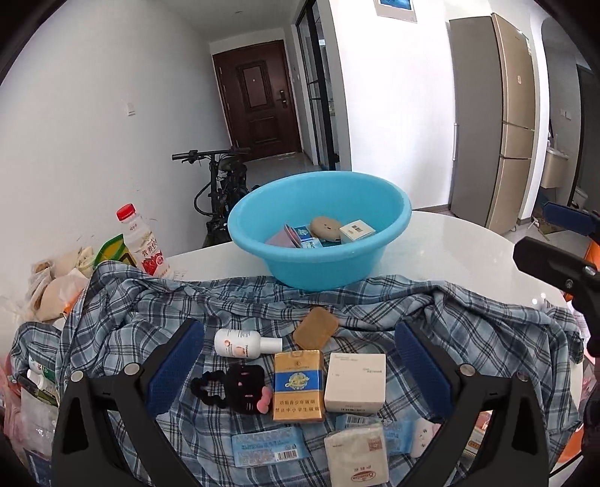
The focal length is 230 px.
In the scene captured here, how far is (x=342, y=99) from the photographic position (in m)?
1.248

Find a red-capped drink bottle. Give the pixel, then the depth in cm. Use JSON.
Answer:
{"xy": [144, 243], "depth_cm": 37.6}

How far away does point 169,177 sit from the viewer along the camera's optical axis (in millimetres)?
1355

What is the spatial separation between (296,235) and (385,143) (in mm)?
1385

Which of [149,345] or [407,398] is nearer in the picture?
[407,398]

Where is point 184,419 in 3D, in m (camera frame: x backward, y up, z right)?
(-0.192, -0.193, -0.134)

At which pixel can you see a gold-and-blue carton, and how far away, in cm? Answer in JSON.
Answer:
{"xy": [299, 385], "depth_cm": 21.6}

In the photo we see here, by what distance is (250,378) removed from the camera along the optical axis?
23.4cm

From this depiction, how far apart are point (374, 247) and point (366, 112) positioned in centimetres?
141.1

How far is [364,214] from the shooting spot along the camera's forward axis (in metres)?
0.459

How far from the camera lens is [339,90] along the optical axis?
1.251 metres

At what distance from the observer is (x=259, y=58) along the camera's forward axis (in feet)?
9.049

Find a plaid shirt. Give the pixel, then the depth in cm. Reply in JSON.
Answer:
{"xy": [468, 318], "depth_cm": 24.9}

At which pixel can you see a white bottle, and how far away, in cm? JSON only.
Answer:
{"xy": [243, 342], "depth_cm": 27.2}

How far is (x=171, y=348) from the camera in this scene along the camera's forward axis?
0.252 ft

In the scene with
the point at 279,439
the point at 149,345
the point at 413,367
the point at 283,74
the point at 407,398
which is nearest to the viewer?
the point at 413,367

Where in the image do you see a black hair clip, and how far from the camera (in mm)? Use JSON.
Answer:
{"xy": [233, 387], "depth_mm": 222}

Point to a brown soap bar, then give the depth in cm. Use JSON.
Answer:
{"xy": [315, 327], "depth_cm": 29.0}

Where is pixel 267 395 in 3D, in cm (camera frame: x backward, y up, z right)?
(-22.8, -16.4, -3.7)

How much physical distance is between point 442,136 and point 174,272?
193.0 cm

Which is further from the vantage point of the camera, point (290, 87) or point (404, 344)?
point (290, 87)

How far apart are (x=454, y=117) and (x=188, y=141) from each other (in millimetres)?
2262

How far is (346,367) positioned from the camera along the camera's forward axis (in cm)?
20.9
